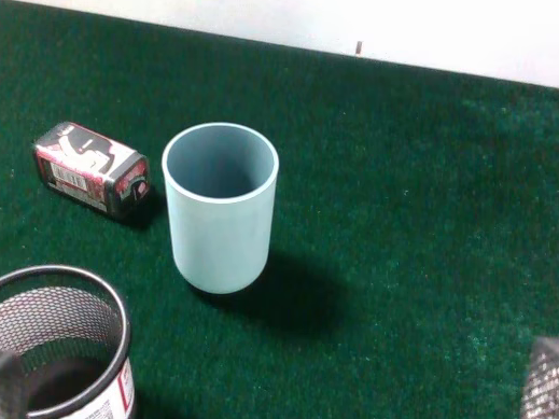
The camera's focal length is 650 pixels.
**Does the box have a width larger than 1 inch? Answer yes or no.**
Yes

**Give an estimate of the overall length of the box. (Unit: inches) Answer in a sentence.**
Along its longest axis, the box measures 3.5 inches.

